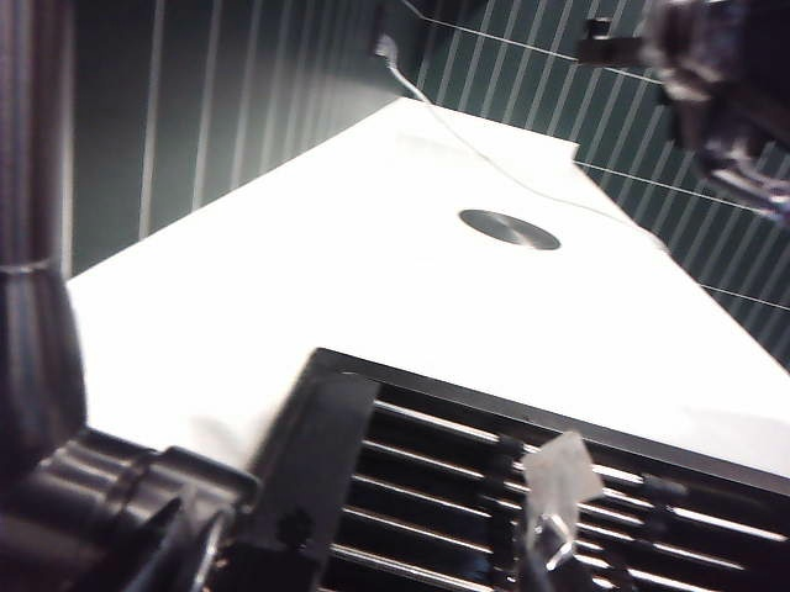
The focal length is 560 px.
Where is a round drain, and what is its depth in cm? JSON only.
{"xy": [500, 227], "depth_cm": 86.7}
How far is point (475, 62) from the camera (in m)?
1.778
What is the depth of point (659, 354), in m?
0.566
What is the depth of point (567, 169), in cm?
160.9
